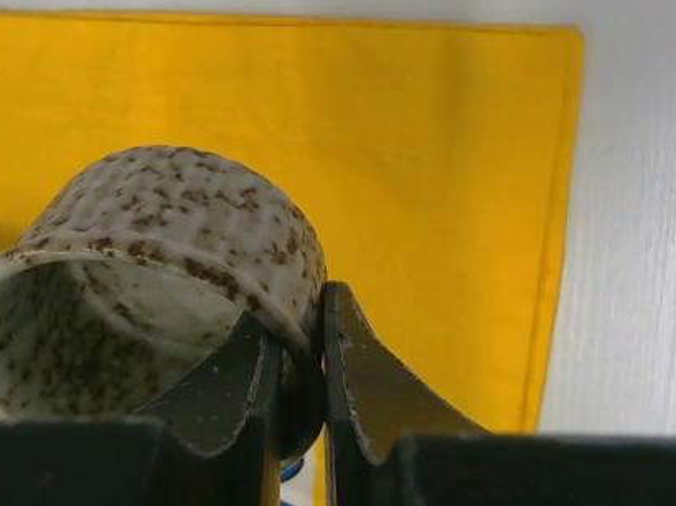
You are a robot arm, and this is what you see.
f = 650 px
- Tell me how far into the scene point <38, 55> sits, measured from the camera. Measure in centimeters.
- Somewhere near 27.2 centimeters.
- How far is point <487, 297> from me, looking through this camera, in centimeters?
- 24.1 centimeters, roughly.
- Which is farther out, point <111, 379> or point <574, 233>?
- I think point <574, 233>.
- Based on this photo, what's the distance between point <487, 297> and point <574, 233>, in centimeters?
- Roughly 3.9 centimeters in a straight line.
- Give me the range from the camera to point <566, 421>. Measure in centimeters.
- It's about 24.8 centimeters away.
